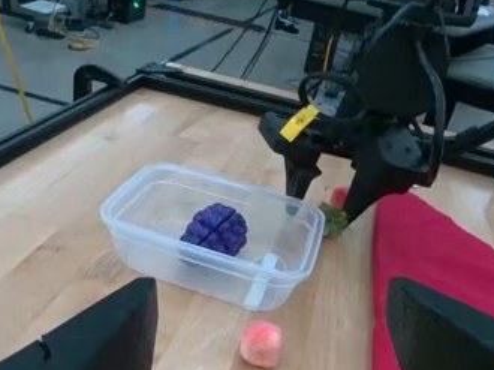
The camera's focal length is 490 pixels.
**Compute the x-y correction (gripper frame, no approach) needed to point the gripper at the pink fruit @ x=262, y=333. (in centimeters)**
right 1.0, then down 12.9

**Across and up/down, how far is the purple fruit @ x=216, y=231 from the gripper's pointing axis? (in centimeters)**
left 2.4, then down 9.0

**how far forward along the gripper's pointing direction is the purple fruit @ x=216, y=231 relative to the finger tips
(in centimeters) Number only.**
27.4

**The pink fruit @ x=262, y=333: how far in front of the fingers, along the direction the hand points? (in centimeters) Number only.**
18.5

